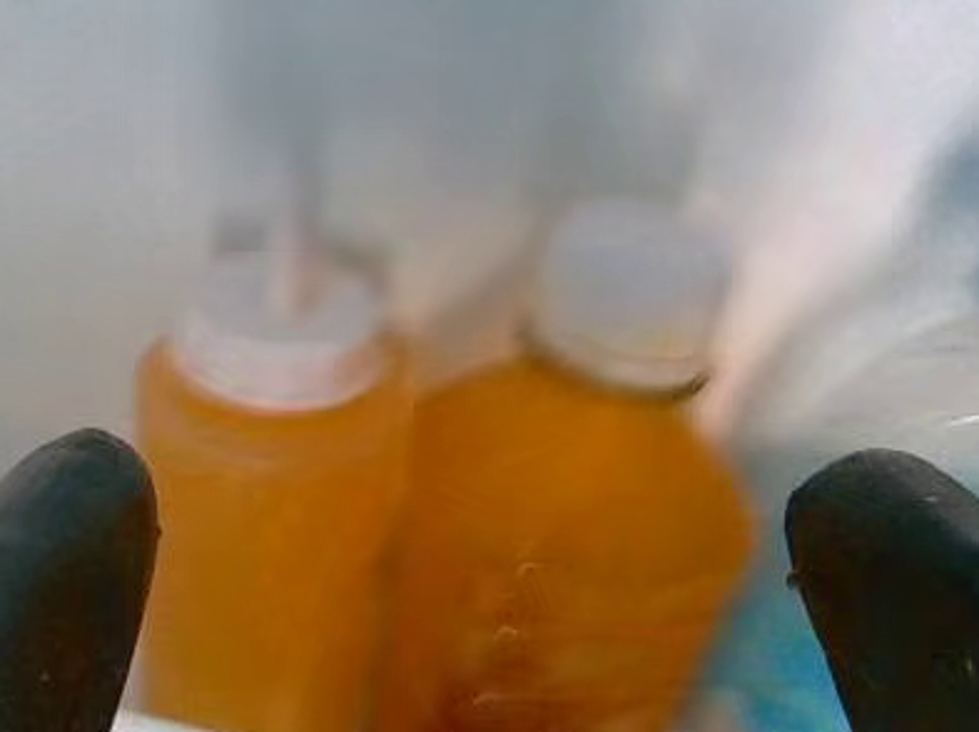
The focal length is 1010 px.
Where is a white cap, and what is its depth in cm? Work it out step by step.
Pixel: (250, 352)
Endpoints: (182, 318), (385, 357)
Size in the image = sqrt((385 - 182)^2 + (357 - 318)^2) = 207 px
Real size: about 3.8 cm
Depth = focal length * real size / size in the image = 1010 * 3.8 / 207 = 18.5 cm
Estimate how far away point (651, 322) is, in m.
0.169
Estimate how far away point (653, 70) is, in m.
0.187
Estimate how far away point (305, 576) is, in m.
0.197
